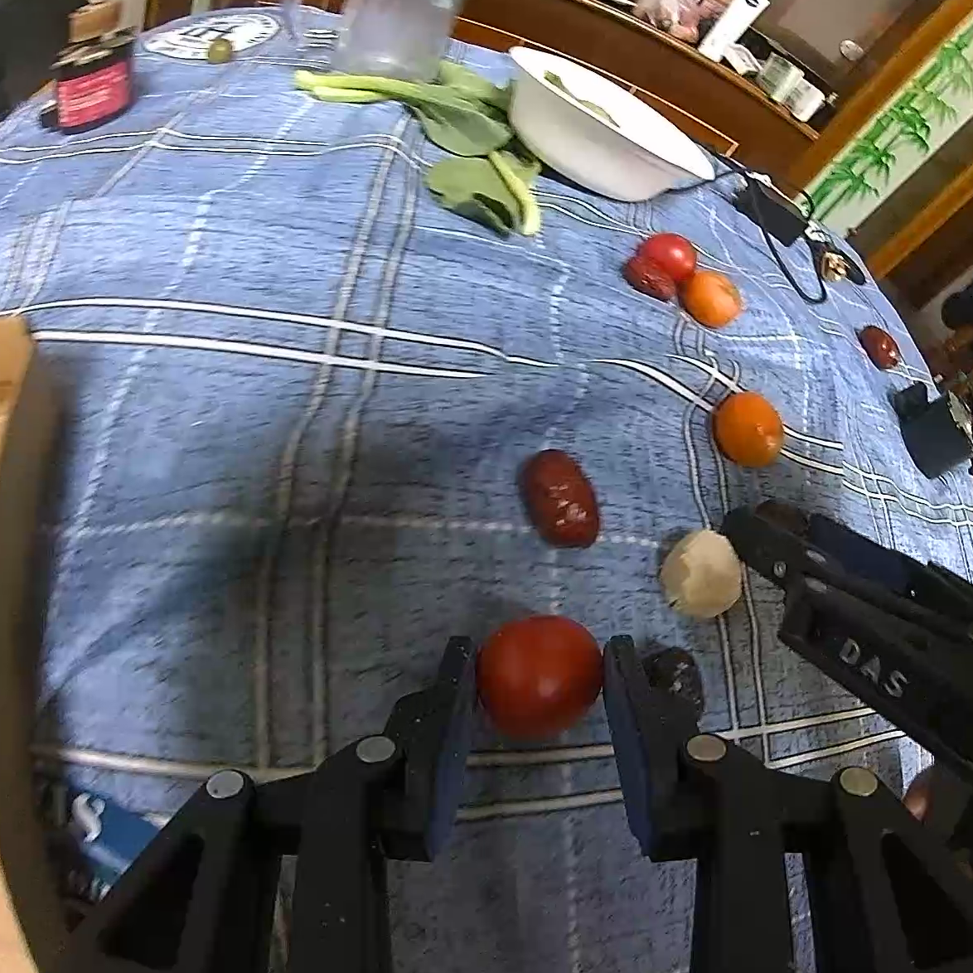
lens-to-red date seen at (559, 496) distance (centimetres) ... 15.2
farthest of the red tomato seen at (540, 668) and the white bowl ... white bowl
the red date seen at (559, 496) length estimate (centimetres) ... 3.1
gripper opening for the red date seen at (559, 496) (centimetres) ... 2.1
